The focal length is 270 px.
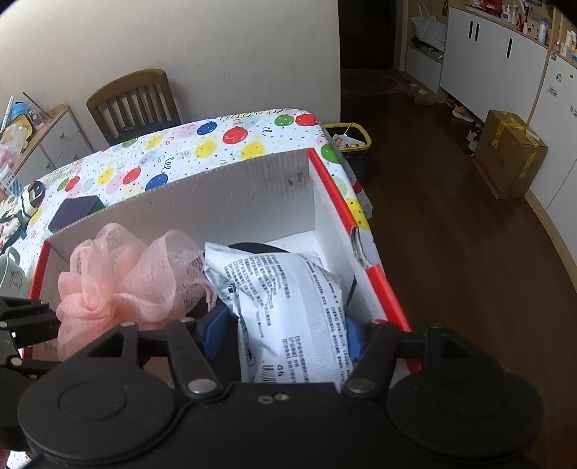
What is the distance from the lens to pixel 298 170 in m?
0.213

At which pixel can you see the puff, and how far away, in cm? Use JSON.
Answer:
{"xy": [119, 281], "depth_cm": 13.9}

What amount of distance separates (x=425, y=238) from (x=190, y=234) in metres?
1.118

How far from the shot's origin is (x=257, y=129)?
0.410 meters

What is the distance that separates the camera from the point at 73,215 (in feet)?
1.034

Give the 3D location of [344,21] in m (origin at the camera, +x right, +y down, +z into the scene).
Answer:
(0.551, -2.032, 1.760)

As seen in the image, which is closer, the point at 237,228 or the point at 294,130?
the point at 237,228

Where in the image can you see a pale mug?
(9, 271)

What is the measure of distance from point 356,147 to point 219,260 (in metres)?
1.072

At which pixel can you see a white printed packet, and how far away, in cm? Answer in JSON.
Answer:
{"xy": [289, 307], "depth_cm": 12.1}

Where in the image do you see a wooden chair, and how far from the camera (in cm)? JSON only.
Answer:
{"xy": [133, 101], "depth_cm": 91.7}

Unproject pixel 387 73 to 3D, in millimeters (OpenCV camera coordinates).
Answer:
(1028, -1708, 2126)

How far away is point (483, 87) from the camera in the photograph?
46.76 inches

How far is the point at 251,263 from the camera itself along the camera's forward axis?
0.133 m

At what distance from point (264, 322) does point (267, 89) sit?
113.0 centimetres

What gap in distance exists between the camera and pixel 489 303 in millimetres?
869

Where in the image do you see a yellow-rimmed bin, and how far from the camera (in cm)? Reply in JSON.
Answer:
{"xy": [350, 137], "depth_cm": 115.6}

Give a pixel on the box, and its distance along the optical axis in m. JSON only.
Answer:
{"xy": [234, 202], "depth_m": 0.225}

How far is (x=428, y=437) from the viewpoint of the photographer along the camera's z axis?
39mm

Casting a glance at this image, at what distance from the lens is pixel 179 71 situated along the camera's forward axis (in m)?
0.865

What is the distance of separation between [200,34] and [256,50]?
0.781 feet

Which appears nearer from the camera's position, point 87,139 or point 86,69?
point 86,69

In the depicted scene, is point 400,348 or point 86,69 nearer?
point 400,348
